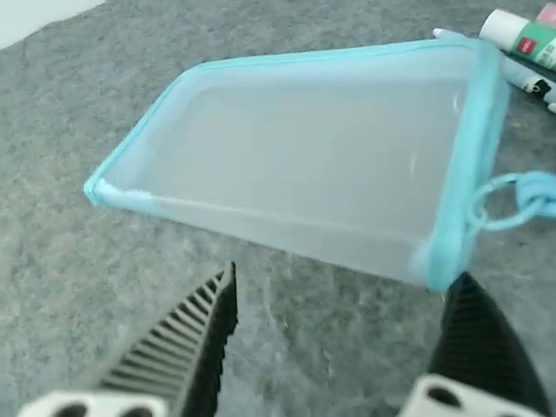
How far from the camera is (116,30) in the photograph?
315 mm

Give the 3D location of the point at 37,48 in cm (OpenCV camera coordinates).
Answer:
(-20.2, -13.8, 33.2)

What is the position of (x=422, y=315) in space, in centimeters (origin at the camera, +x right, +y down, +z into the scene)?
(6.7, 4.8, 18.0)

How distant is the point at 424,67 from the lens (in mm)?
218

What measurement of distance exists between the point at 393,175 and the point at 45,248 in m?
0.212

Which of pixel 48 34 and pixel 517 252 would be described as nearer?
pixel 517 252

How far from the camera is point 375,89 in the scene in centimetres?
22.3

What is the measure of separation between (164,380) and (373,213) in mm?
137

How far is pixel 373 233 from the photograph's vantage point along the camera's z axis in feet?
0.621

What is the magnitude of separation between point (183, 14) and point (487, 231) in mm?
259

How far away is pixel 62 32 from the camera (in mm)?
333

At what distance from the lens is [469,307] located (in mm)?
101

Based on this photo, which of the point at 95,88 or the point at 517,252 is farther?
the point at 95,88

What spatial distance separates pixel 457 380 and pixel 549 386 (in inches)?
4.59

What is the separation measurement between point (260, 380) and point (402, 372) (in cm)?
6.5

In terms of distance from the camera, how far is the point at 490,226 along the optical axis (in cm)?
17.8

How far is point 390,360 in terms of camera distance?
176 millimetres

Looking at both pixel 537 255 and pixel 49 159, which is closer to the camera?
pixel 537 255

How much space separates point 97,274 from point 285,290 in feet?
0.372

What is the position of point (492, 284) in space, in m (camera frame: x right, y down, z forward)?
(0.097, 0.033, 0.178)

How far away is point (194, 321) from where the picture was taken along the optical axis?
0.319 ft
